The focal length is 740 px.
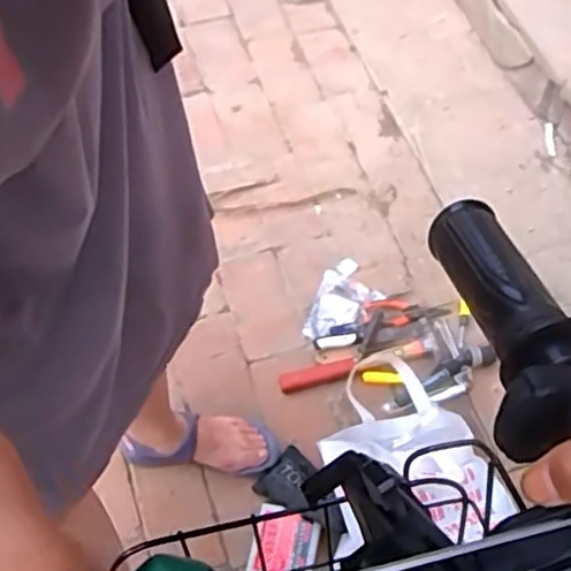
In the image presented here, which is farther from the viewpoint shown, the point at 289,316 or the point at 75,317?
the point at 289,316

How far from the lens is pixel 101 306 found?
0.603 m

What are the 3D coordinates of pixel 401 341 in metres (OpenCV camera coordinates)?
(0.214, 0.104, 1.339)

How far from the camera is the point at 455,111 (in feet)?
5.704

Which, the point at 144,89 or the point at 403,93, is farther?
the point at 403,93

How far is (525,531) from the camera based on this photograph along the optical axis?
0.233 meters

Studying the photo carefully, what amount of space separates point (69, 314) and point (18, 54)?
31.2cm

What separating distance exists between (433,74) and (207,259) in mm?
1217

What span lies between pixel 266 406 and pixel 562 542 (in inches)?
42.33

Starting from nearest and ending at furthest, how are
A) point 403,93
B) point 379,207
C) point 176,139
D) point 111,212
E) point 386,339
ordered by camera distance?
point 111,212, point 176,139, point 386,339, point 379,207, point 403,93

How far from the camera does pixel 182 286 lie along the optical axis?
769 mm

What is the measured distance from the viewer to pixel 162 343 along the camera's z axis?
761mm

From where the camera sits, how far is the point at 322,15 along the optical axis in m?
2.019

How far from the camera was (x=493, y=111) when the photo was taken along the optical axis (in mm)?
1729

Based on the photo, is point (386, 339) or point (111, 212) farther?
point (386, 339)

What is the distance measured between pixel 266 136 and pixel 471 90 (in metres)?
0.491

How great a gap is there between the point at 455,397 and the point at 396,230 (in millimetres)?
423

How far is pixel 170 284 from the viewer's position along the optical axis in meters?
0.748

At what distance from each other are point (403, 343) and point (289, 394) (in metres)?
0.229

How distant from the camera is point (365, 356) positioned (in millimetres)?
1308

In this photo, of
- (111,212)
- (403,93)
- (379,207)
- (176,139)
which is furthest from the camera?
(403,93)

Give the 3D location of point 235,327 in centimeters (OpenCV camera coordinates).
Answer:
(-9.1, 8.3, 139.3)

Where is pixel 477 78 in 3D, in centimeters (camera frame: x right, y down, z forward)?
(46.2, -48.2, 182.9)
